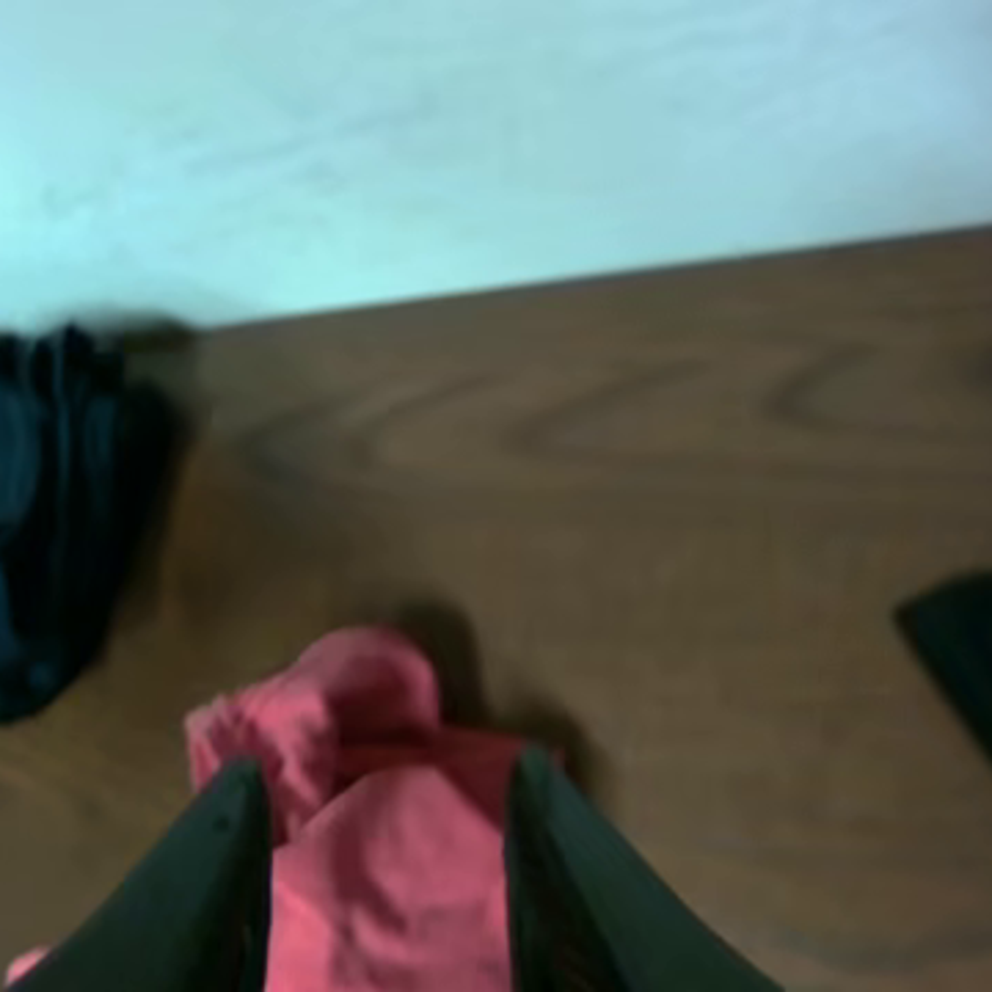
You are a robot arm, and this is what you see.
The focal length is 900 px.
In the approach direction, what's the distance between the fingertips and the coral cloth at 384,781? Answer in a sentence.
The gripper's remaining advance to be level with the coral cloth at 384,781 is 22 centimeters.
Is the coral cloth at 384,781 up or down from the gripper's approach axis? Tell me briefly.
You'd move down.
